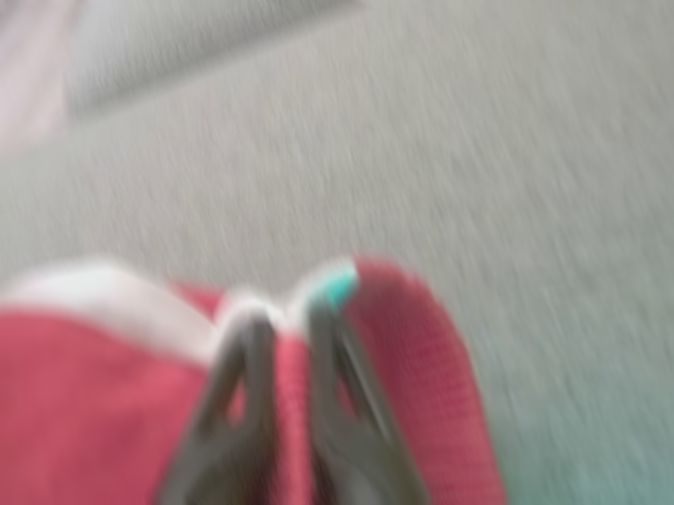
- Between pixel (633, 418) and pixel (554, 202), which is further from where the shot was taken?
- Pixel (554, 202)
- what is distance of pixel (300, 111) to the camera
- Around 23.5 cm
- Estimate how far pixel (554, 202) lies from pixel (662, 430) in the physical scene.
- Around 6.0 cm
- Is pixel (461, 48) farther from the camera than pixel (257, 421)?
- Yes
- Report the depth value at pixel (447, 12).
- Around 25.4 cm
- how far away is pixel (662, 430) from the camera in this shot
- Around 11.6 cm
